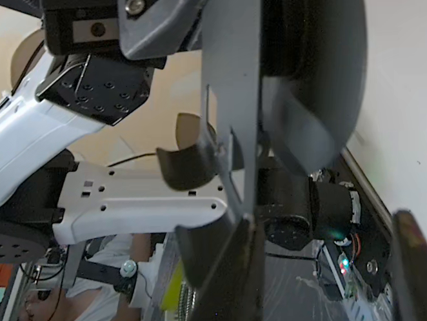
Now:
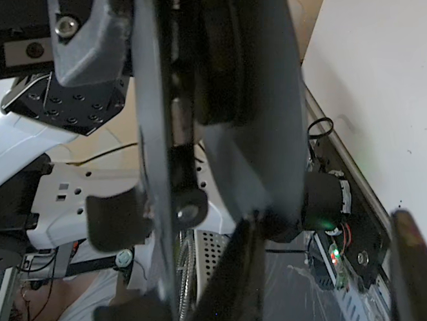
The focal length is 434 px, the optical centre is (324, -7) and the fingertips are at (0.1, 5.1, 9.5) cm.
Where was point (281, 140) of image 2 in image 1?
[342, 98]
